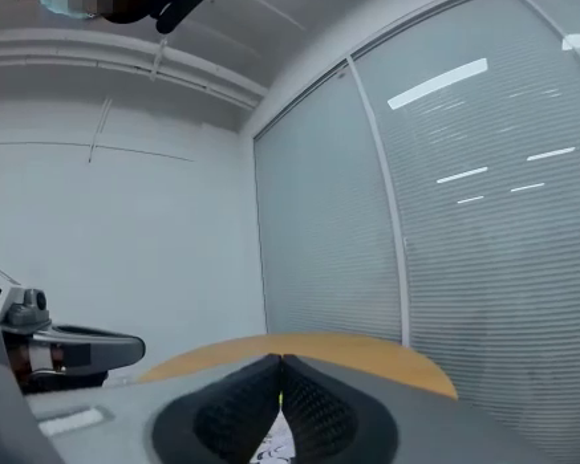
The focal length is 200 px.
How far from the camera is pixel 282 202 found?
5.017 feet

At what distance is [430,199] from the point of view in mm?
776

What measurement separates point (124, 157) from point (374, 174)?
1.86 m

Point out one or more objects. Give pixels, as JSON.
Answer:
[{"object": "book", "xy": [271, 452]}]

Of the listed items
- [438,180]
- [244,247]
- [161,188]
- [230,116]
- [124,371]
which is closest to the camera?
[438,180]

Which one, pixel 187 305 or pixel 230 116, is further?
pixel 230 116

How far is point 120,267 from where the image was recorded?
1.14m

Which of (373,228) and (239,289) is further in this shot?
(239,289)

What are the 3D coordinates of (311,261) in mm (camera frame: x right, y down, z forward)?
(136, 189, 1260)

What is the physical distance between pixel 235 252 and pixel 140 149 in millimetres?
1257

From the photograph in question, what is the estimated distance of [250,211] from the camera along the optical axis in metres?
1.81

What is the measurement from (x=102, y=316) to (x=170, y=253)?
66.8 cm

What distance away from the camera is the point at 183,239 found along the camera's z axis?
1503 mm

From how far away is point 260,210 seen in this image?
5.715 feet

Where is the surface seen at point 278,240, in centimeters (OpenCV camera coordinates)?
(-9.1, 6.5, 152.5)

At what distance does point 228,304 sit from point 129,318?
0.78 meters

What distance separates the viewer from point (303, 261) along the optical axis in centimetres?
130.8

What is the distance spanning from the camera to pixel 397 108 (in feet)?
2.97
